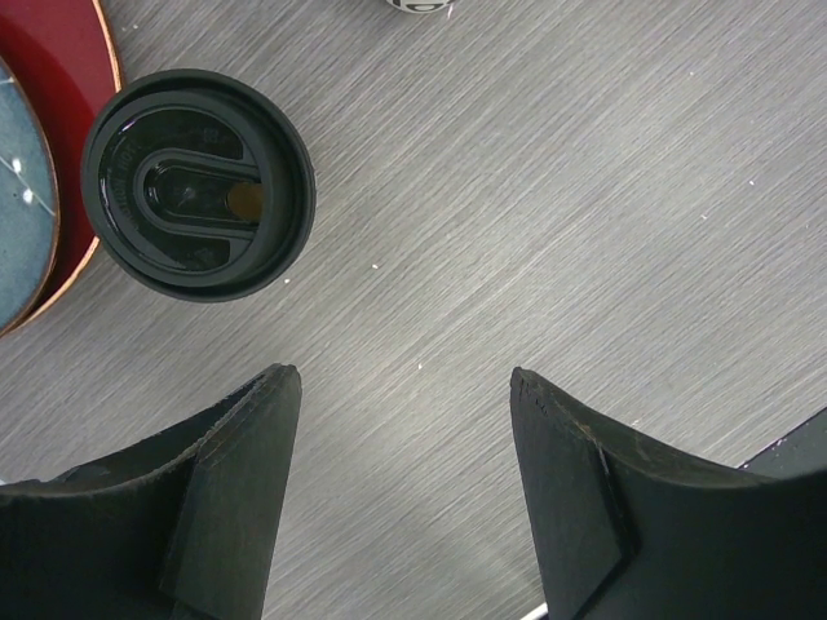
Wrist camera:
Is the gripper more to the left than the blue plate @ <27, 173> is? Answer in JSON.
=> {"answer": false}
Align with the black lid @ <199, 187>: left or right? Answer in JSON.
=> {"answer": "left"}
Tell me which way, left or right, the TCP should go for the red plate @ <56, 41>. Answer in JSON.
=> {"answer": "left"}
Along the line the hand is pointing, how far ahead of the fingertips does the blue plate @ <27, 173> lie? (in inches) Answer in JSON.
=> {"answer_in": 6}
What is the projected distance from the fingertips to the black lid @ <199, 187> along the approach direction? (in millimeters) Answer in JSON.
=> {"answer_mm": 74}
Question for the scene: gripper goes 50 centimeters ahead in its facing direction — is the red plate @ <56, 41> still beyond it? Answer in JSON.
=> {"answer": false}
